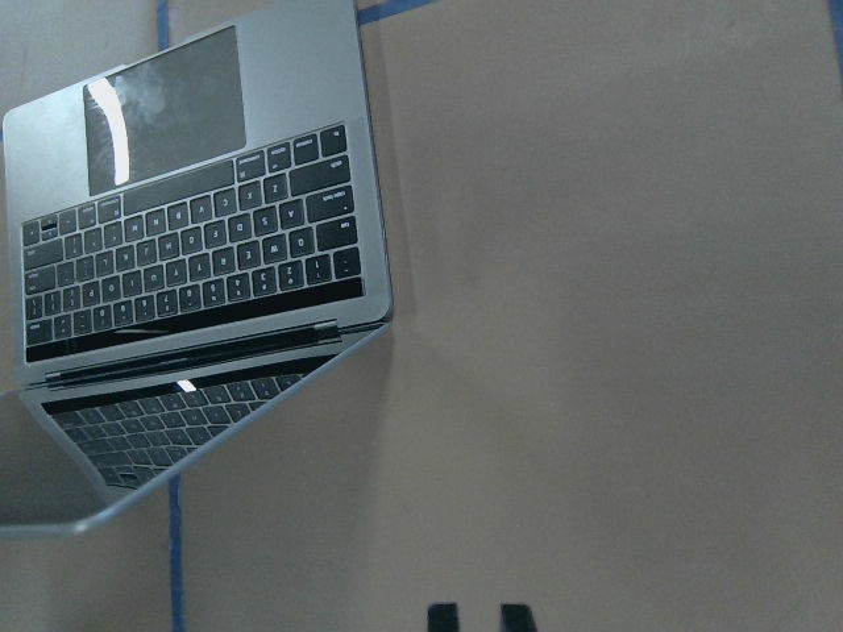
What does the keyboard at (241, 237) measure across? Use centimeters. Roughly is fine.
10cm or so.
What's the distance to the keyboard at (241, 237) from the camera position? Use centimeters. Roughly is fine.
Estimated at 38cm.
